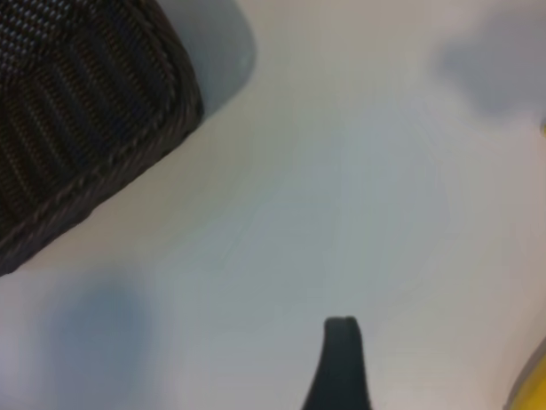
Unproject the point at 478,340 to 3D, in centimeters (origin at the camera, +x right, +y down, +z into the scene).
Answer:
(14.7, 9.7, 32.9)

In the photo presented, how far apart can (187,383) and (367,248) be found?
186 millimetres

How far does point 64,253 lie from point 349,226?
0.27 metres

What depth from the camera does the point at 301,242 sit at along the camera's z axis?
1.194ft

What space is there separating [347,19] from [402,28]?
4.5 centimetres

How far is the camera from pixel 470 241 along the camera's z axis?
0.34 metres

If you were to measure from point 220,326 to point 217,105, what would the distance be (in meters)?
0.19

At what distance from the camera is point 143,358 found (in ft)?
1.31

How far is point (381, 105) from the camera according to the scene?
35.8 cm

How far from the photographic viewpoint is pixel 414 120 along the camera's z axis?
35.3 centimetres

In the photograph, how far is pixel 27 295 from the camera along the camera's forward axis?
0.45 m

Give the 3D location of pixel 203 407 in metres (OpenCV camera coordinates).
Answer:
(-0.057, 0.166, 0.379)

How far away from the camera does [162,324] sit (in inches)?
15.55

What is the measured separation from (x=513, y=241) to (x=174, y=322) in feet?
0.90

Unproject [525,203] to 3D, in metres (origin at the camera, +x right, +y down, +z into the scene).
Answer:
(0.180, -0.001, 0.327)

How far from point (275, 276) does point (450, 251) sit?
0.13 metres

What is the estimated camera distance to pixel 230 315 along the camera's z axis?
0.38m

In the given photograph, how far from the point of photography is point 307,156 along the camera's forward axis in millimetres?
370
